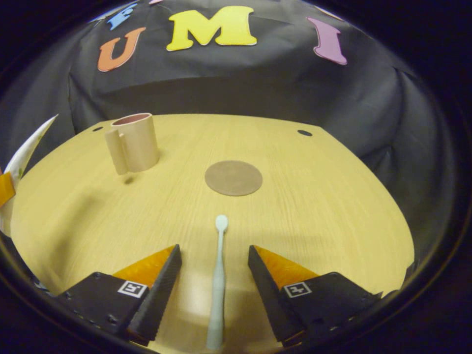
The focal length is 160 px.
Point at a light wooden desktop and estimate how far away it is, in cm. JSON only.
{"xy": [318, 206], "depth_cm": 19.2}
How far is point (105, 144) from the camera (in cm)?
38.4
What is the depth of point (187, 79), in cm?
50.0
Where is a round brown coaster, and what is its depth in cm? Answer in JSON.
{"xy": [233, 178], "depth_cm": 24.4}
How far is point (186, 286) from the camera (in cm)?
11.3
